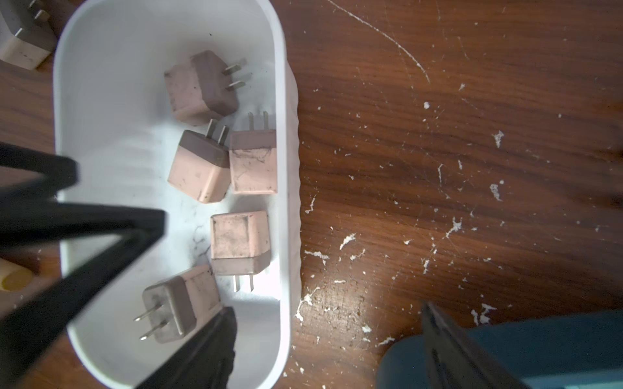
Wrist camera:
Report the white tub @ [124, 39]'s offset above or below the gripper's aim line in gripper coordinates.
0.113 m up
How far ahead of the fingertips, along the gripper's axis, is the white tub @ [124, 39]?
approx. 0.132 m
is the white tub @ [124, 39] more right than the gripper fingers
no
